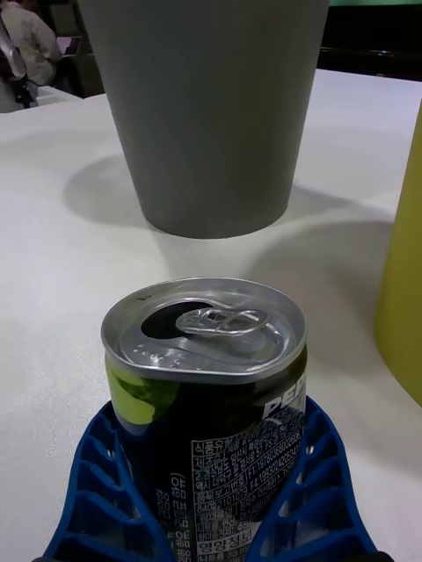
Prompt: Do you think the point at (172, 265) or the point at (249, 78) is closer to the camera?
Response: The point at (249, 78)

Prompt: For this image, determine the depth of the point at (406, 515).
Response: Around 5.7 in

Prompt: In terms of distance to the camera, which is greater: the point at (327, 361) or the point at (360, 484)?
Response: The point at (327, 361)

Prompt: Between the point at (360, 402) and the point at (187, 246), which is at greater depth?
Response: The point at (187, 246)

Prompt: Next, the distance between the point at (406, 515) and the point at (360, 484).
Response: Around 0.8 in

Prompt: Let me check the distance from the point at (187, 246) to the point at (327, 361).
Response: Around 6.1 in

